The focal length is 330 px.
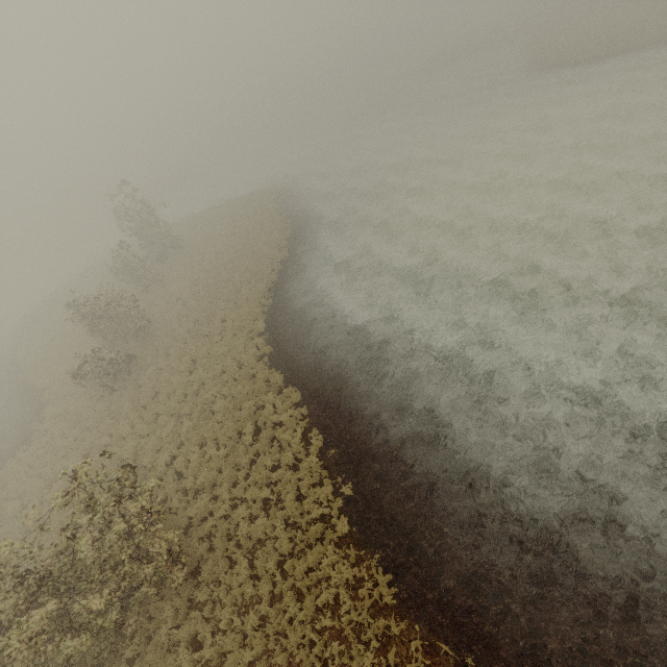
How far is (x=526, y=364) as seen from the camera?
13.0 meters

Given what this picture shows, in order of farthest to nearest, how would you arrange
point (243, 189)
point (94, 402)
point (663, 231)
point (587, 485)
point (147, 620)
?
point (243, 189) → point (94, 402) → point (663, 231) → point (147, 620) → point (587, 485)

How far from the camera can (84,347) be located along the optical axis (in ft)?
88.0

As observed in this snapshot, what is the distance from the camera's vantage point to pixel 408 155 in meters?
33.7

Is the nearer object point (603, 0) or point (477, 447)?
point (477, 447)

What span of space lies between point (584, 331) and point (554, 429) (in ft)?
15.5

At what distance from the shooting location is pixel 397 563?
9742mm

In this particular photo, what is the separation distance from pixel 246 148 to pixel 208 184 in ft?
63.9

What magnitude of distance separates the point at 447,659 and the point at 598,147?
29518 millimetres

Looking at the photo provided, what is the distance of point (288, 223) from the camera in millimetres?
31328

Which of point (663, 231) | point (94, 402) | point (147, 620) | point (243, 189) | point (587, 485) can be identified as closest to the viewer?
point (587, 485)

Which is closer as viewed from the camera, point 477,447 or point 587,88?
point 477,447

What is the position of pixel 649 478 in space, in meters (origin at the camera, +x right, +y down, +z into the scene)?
(8.74, 4.02, 9.21)

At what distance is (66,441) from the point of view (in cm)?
1862

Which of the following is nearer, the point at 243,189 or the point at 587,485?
the point at 587,485

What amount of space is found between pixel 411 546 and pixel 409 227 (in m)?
19.7

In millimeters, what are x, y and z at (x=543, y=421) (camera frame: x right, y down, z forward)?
(7074, 2967, 11234)

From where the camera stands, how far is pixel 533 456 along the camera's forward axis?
34.7ft
